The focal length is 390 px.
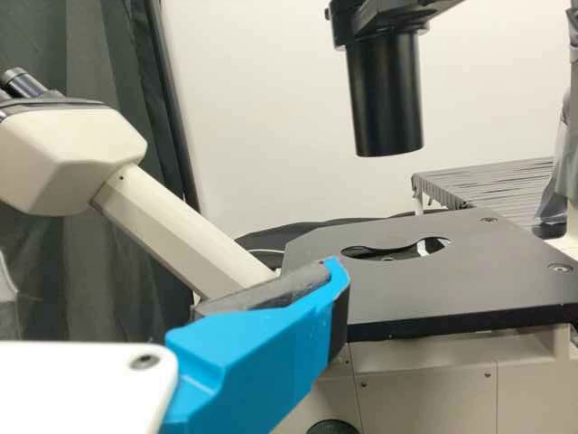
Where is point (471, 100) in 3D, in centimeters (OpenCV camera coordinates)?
(45.5, -29.1, 99.2)

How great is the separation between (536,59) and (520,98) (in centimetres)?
9.1

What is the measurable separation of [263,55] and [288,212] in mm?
429

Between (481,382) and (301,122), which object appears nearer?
(481,382)

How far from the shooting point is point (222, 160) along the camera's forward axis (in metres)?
1.12

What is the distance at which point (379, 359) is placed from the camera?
0.27 metres

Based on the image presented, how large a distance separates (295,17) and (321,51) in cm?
10.4

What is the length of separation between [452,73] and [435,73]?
0.04m

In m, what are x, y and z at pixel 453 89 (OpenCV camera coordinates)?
(0.410, -0.321, 0.992)

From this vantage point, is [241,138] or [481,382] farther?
[241,138]

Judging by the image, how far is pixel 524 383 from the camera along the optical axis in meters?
0.26

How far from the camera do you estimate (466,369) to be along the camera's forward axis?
26.2 centimetres

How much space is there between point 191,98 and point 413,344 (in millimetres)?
988

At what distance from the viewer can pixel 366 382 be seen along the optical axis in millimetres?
272

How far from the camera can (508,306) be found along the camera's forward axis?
0.697ft

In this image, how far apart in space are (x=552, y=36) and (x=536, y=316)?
98.8cm

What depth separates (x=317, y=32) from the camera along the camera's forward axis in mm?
1011

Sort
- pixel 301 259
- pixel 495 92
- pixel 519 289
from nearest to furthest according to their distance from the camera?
pixel 519 289 → pixel 301 259 → pixel 495 92

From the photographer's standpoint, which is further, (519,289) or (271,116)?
(271,116)

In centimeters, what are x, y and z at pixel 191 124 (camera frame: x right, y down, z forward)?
(-27.5, -26.1, 110.9)

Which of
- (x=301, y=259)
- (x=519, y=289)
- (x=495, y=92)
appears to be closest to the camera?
(x=519, y=289)

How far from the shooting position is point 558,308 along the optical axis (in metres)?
0.21

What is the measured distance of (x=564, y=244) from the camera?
28.9cm
